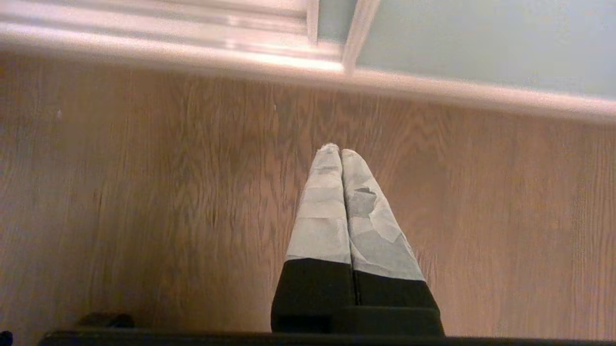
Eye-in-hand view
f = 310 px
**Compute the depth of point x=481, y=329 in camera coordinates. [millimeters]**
601 mm

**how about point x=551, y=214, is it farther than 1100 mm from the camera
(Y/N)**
N

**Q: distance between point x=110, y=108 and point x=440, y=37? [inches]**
23.1 in

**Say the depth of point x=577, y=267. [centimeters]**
62.0 cm

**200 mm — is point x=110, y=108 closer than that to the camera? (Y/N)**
N

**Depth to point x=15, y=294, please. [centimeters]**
57.7 cm

